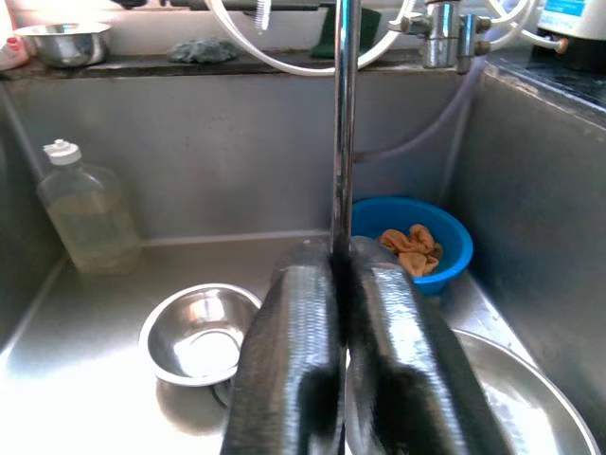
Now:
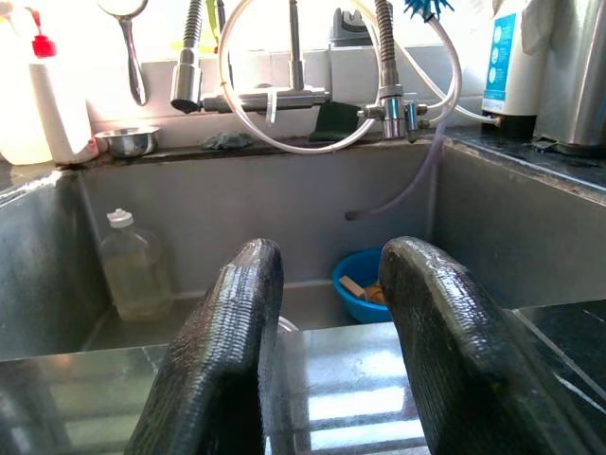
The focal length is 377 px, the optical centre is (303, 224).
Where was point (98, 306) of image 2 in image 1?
[46, 257]
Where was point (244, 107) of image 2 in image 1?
[226, 4]
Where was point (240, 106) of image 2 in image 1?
[220, 3]
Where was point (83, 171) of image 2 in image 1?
[6, 83]
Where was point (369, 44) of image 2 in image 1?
out of view
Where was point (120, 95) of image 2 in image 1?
out of view
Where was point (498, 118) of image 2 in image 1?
[562, 42]
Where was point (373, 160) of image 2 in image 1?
[391, 89]
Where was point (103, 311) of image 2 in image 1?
[55, 261]
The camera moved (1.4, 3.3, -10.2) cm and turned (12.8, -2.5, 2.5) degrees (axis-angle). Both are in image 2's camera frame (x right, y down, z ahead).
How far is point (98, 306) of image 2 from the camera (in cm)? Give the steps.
In image 1: (46, 257)
Lens distortion: small
With the camera's turn undone = (46, 257) rotated by (-12.8, 2.5, -2.5) degrees = (61, 354)
Parallax in y = 354 - 306 = 48 px
Pixels from centre = 354 - 224 = 130 px
Depth = (focal length * move down - pixels from centre * move ahead) / parallax = (377 * 3.3 - 130 * (-10.2)) / 48 = (1244.1 - (-1326)) / 48 = 2570.1 / 48 = 53.5 cm
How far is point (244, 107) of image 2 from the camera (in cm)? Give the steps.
In image 1: (226, 4)
Lens distortion: small
With the camera's turn undone = (226, 4) rotated by (-12.8, 2.5, -2.5) degrees = (243, 109)
Parallax in y = 109 - 107 = 2 px, too small to triangulate
Depth by eye ~ 53.2 cm
